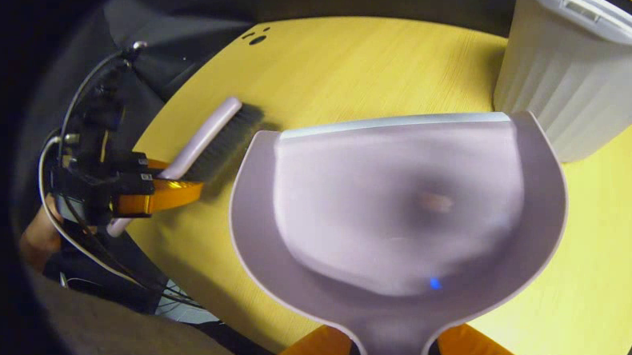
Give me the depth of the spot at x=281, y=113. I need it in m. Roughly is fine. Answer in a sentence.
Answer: It's 0.44 meters away.
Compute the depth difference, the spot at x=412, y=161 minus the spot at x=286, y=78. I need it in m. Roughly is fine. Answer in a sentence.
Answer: That's about -0.33 meters.
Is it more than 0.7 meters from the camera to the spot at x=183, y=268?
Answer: no
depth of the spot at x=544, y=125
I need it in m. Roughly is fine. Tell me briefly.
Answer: 0.20 meters or so.
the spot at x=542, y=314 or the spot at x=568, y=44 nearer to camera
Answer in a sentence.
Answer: Pretty sure it's the spot at x=568, y=44.
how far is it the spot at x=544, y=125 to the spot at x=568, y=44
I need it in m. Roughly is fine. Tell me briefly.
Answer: Close to 0.13 meters.
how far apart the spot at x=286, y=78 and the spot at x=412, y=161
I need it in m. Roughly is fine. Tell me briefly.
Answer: Roughly 0.42 meters in a straight line.
